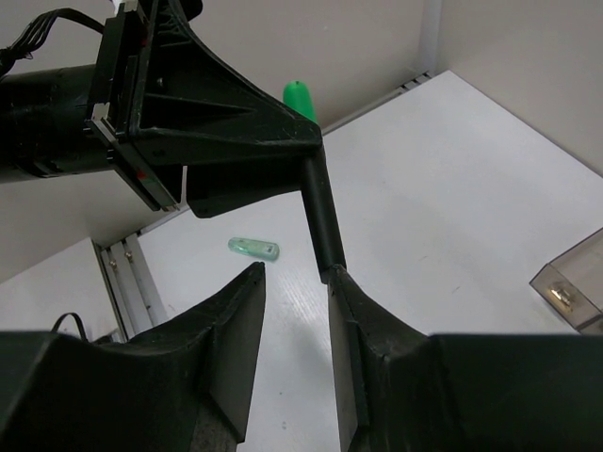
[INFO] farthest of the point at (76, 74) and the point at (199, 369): the point at (76, 74)
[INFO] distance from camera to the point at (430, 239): 0.572m
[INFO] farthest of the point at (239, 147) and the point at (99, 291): the point at (99, 291)
